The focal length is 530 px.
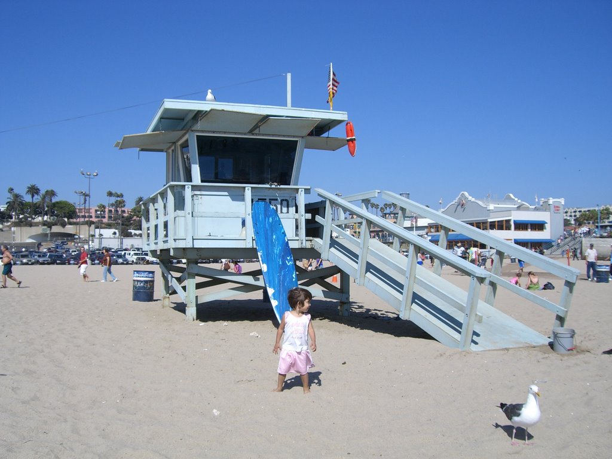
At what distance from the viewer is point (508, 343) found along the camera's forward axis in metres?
7.22

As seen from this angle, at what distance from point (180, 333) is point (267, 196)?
296 centimetres

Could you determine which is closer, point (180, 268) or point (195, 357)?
point (195, 357)

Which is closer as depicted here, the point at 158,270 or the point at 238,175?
the point at 238,175

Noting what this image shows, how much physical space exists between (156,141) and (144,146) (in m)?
0.42

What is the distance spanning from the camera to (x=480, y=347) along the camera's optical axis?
709 centimetres

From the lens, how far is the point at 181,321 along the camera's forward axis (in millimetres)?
10344

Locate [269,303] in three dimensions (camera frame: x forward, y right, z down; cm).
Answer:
(1384, -96, 192)

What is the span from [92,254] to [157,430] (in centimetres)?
5966

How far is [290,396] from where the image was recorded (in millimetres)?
5520

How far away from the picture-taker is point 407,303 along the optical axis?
7.75 meters

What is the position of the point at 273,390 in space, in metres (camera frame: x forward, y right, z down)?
(5.73, -0.35, 1.74)

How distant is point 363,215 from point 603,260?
4172 cm

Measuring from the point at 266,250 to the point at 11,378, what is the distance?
4.37 metres

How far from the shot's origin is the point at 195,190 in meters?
9.66

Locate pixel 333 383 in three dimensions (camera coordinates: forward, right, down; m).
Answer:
(6.02, 0.31, 1.75)

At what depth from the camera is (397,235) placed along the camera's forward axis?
7.95 metres

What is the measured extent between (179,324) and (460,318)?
17.0ft

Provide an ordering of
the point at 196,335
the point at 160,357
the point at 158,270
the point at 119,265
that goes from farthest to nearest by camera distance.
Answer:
the point at 119,265
the point at 158,270
the point at 196,335
the point at 160,357

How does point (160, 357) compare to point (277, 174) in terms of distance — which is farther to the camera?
point (277, 174)

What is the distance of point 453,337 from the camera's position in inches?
287

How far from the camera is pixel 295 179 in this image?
424 inches

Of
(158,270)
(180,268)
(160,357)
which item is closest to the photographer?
(160,357)
